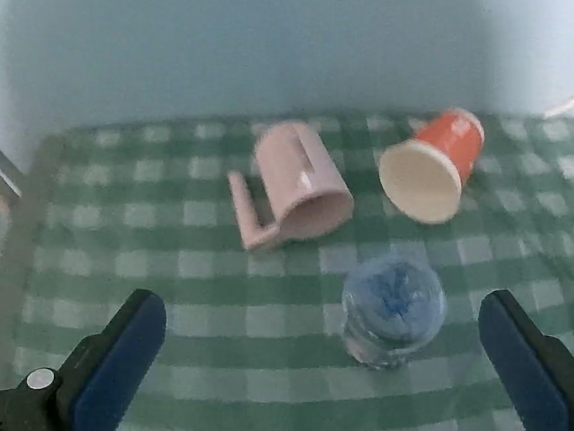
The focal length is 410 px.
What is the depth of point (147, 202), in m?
0.420
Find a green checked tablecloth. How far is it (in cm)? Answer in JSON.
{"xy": [217, 354], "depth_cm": 32.9}
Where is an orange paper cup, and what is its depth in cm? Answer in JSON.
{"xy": [430, 167], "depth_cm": 35.8}
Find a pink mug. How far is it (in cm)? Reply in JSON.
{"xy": [291, 183], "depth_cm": 35.3}
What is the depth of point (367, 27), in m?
0.394
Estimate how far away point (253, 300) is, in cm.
36.0
